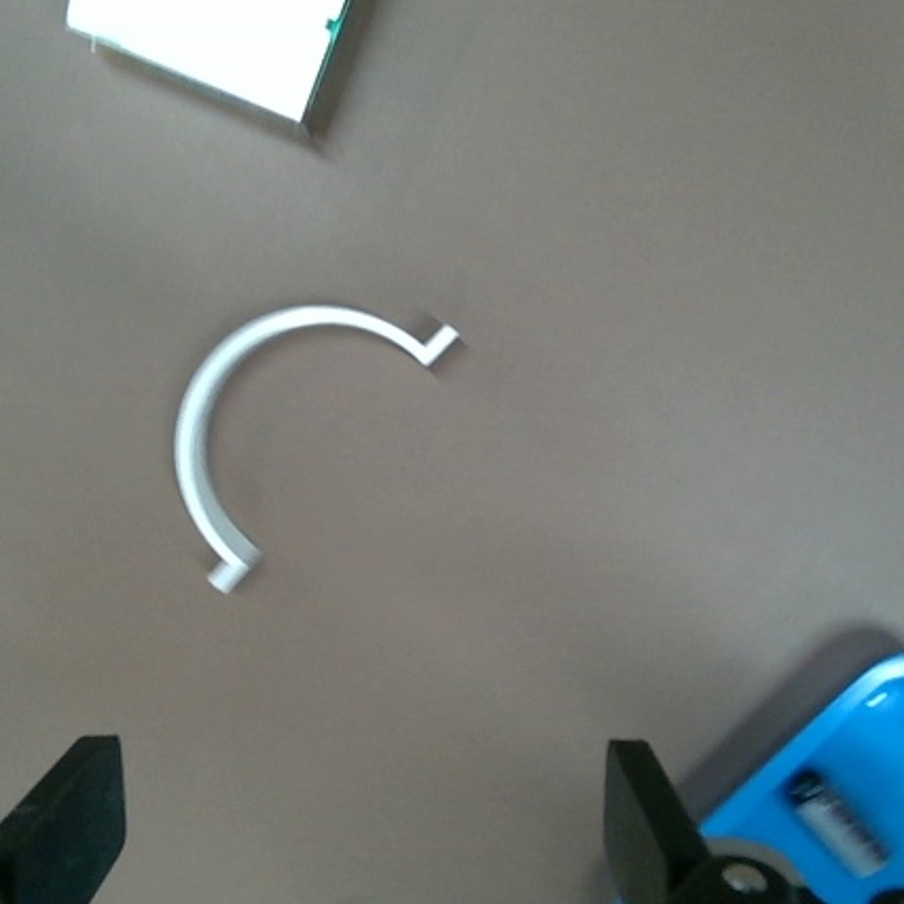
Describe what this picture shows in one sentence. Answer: A silver C-shaped piece with bent ends lies on a brownish-grey surface, with a bright white panel at the top, dark gripper fingers at the bottom, and part of a blue tray holding a battery-like cylinder in the lower right corner.
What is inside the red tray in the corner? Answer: The tray is blue, not red, and it holds a small cylinder that looks like a battery.
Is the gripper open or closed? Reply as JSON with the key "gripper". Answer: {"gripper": "open"}
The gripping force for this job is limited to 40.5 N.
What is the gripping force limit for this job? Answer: The gripping force limit is 40.5 N.
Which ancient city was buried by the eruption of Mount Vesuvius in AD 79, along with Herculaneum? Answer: Pompeii
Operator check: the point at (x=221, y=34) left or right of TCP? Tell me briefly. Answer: The answer is left.
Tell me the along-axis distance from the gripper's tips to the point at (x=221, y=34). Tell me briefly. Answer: 10.7 in.
